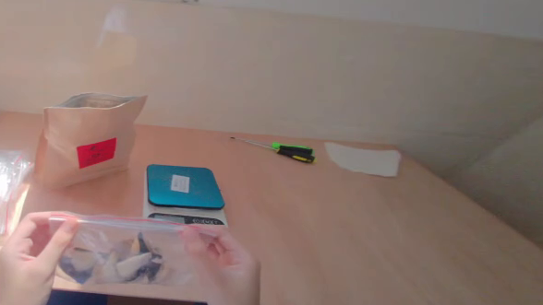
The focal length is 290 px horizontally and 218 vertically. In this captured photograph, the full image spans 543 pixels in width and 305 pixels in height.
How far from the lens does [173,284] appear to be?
0.309 meters

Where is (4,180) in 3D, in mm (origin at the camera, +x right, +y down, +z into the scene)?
(-406, 68, 360)

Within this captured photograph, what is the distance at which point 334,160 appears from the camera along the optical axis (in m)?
0.833

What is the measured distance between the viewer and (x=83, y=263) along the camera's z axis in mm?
247

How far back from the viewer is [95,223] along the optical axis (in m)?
0.243

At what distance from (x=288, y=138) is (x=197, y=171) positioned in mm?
368

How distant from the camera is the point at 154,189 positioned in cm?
48.3

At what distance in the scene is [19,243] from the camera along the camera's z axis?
0.656 ft

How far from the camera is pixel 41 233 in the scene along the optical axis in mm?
233

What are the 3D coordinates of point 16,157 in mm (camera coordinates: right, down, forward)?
(-423, 17, 398)

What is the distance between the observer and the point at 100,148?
0.402 metres

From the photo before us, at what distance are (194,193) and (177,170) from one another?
0.244 ft

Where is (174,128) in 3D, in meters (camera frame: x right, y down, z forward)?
(-0.232, -0.081, 0.754)

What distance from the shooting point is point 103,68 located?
27.69 inches
